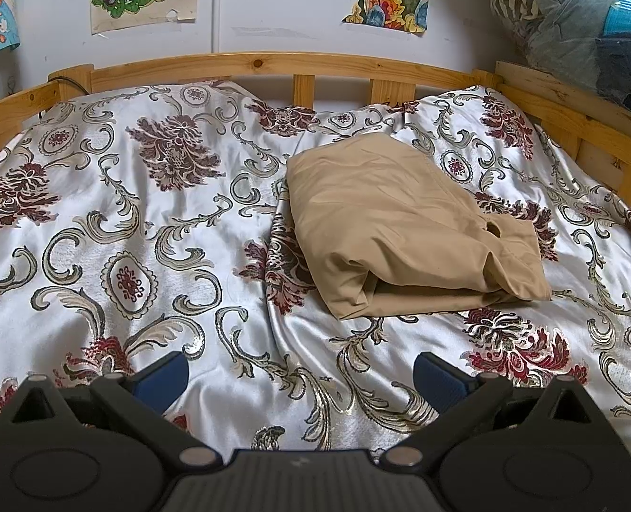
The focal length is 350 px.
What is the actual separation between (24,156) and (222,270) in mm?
341

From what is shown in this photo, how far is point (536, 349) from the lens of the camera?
0.288 meters

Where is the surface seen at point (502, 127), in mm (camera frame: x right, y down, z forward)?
(412, -285, 656)

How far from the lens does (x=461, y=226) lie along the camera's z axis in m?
0.364

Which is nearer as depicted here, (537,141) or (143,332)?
(143,332)

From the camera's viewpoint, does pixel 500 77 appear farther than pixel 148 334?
Yes

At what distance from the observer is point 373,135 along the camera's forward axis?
19.88 inches

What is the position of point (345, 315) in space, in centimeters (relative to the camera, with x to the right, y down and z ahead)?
(2.8, 5.4, 31.8)

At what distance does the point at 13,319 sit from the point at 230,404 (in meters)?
0.181

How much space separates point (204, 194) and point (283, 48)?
1.609ft

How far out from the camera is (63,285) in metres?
0.247

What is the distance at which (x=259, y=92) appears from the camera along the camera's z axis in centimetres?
74.5

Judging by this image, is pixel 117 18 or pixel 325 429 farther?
pixel 117 18

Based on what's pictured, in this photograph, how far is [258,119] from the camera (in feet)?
2.263

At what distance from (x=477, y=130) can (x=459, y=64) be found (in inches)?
13.75

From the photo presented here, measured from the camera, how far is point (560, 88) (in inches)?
24.54

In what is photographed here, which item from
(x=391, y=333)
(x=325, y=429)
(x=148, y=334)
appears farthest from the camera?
(x=391, y=333)

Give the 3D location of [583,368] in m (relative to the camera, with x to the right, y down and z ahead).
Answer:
(0.278, 0.112, 0.270)

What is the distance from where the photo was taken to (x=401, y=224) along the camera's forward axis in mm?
319

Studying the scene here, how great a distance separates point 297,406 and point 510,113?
78.8 centimetres

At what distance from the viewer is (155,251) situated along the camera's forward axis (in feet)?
1.213

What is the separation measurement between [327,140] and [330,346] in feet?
1.540

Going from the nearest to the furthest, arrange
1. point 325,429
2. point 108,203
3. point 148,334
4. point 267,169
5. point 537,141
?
point 325,429 → point 148,334 → point 108,203 → point 267,169 → point 537,141
